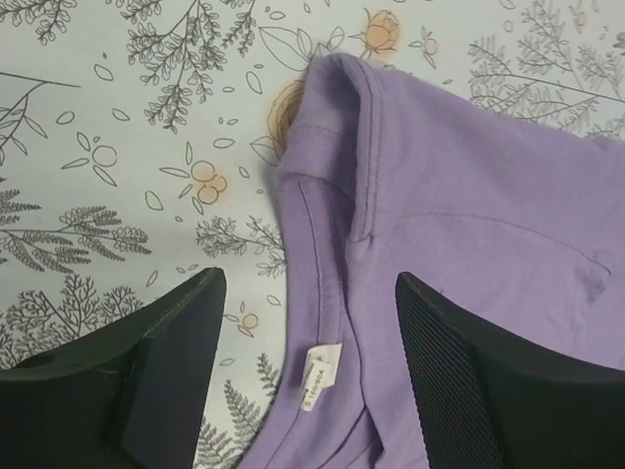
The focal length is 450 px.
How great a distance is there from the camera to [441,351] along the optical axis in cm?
9.9

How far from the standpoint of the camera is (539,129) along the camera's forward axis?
25.4 cm

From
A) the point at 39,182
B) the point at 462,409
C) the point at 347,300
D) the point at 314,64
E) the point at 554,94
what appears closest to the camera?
the point at 462,409

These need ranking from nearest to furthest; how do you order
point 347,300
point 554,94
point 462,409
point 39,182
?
point 462,409 → point 39,182 → point 347,300 → point 554,94

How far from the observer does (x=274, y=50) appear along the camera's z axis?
181 millimetres

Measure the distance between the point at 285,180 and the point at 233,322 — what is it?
0.223 feet

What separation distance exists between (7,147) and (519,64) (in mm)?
249

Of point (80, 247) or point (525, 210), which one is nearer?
point (80, 247)

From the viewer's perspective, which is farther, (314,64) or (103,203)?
(314,64)

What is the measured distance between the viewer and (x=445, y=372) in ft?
0.313

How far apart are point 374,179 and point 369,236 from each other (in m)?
0.027

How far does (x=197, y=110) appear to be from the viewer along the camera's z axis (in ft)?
0.567

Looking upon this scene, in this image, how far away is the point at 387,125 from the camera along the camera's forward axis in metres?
0.190

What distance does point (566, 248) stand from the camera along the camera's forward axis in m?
0.297

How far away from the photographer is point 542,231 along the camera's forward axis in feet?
0.923

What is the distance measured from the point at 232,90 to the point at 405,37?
9.0cm

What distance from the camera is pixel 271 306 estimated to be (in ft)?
0.684

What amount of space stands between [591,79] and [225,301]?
26.2cm

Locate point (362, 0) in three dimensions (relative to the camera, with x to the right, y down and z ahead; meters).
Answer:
(0.022, -0.104, 0.194)

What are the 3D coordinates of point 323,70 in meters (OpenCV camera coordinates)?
(0.005, -0.070, 0.188)

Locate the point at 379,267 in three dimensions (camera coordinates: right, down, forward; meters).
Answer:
(0.034, 0.017, 0.228)

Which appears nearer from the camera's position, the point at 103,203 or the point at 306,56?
the point at 103,203
